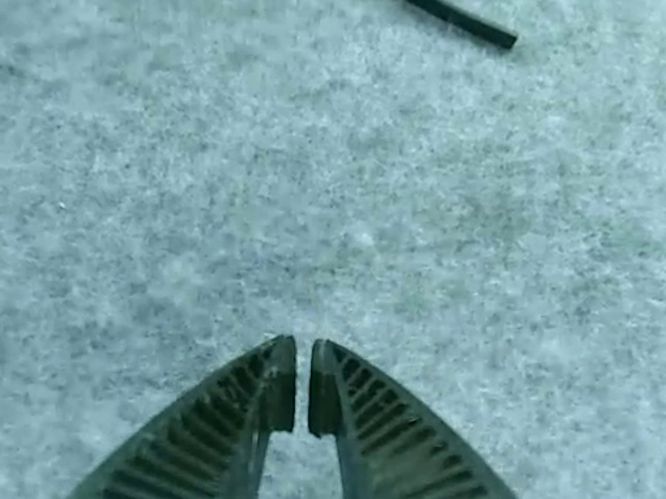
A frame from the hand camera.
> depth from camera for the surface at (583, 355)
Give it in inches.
approx. 5.7 in
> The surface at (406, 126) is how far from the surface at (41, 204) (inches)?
approx. 3.5 in
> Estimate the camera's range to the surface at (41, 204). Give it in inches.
approx. 5.5 in
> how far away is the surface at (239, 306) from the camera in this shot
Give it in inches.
approx. 5.5 in
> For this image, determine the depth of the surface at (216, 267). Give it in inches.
approx. 5.5 in
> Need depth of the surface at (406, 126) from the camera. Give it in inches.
approx. 5.8 in
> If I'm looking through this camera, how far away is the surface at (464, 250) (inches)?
approx. 5.8 in
